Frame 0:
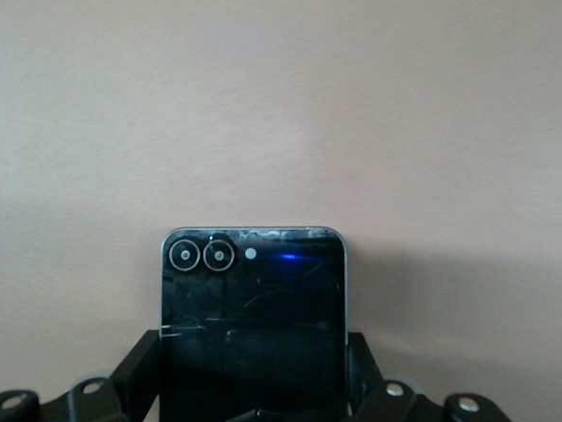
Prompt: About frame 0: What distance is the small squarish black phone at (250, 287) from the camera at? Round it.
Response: 0.14 metres

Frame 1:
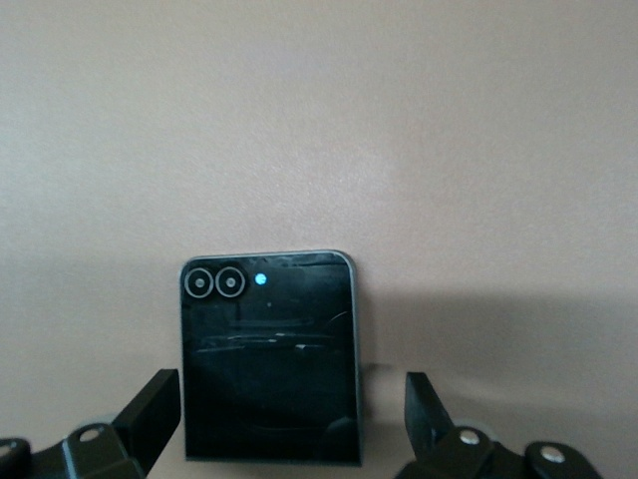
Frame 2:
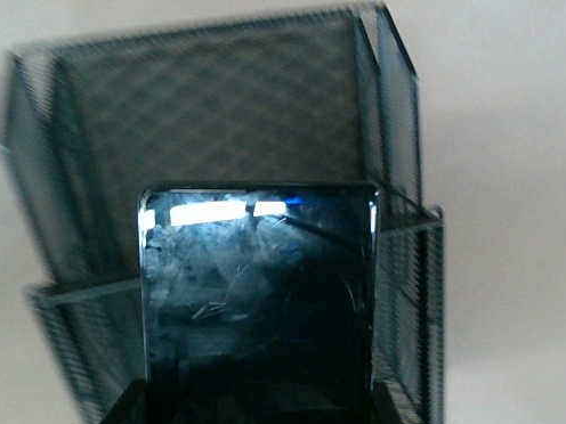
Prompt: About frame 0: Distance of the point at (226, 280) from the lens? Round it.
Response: 0.14 metres

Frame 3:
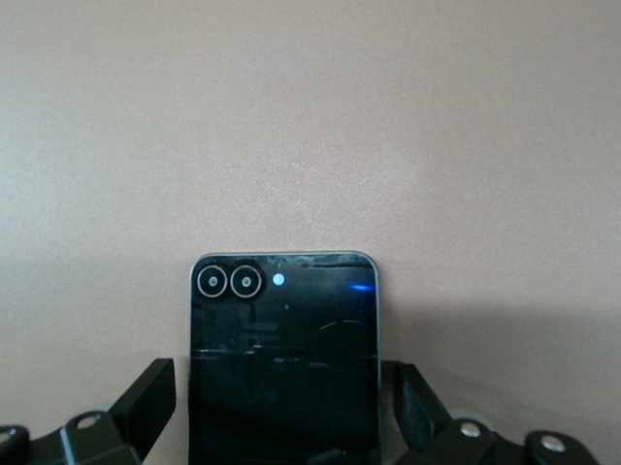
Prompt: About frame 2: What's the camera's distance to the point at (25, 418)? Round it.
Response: 0.44 metres

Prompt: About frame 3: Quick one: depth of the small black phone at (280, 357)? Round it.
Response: 0.14 metres

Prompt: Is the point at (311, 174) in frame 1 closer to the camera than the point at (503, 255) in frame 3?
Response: no

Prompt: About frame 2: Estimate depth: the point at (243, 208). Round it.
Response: 0.13 metres

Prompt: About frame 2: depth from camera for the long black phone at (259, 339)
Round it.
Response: 0.14 metres

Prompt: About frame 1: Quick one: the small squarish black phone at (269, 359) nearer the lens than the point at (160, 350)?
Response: yes

